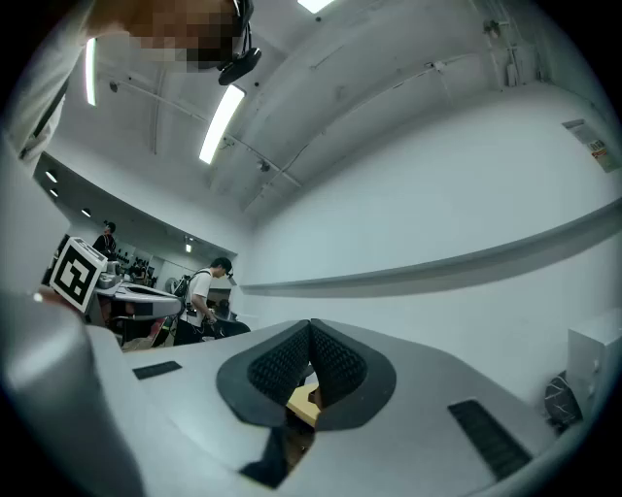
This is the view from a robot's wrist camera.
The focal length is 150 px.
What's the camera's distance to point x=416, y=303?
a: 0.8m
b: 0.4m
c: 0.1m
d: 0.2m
a: 0.8m
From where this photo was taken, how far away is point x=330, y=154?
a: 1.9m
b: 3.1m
a: 1.9m
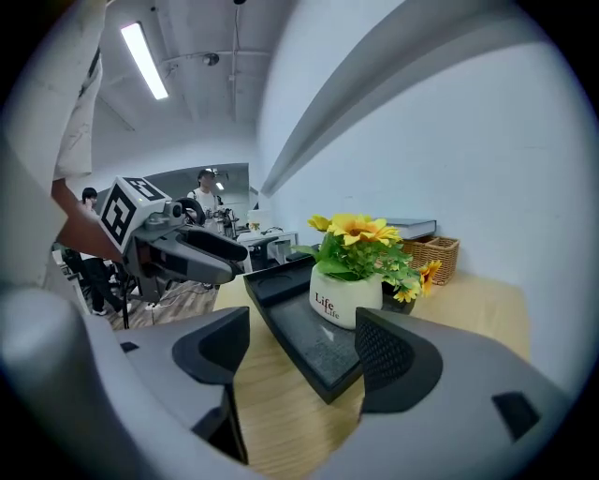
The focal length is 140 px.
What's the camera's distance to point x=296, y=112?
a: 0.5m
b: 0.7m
b: 0.7m
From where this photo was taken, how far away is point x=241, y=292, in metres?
0.4m
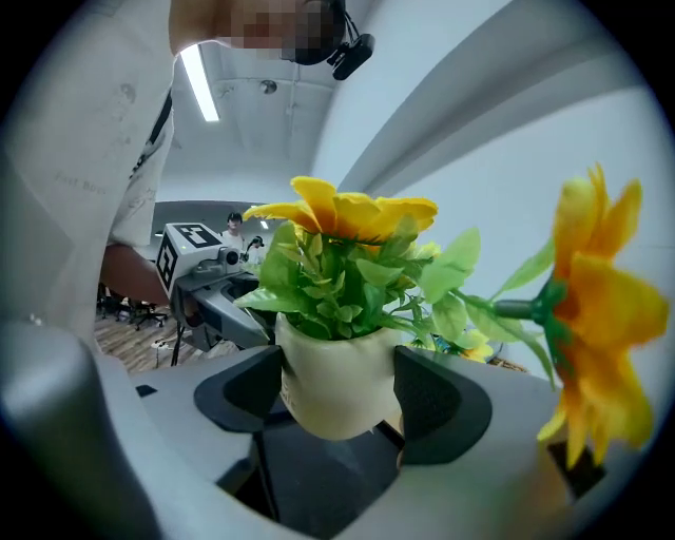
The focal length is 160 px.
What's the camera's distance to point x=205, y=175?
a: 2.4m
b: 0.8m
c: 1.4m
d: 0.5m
a: 2.4m
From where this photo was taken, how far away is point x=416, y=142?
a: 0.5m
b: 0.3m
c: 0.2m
a: 0.5m
